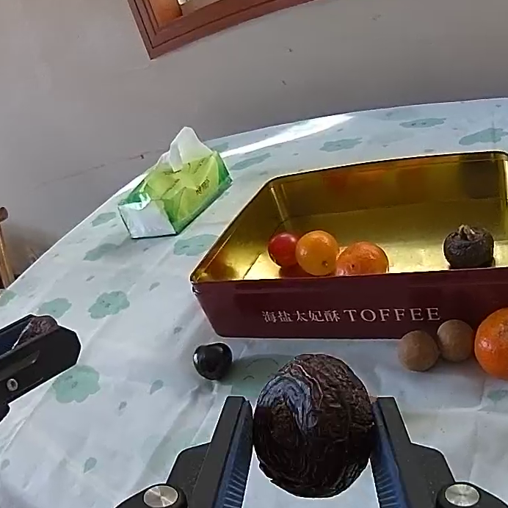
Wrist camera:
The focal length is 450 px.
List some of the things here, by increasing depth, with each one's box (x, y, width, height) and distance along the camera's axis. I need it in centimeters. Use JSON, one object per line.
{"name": "black round fruit", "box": [193, 343, 40, 37], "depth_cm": 30.1}
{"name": "orange tangerine", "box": [335, 242, 54, 33], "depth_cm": 31.4}
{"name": "red cherry tomato", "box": [268, 231, 31, 38], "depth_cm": 38.2}
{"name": "green tissue pack", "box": [117, 127, 114, 111], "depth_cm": 55.4}

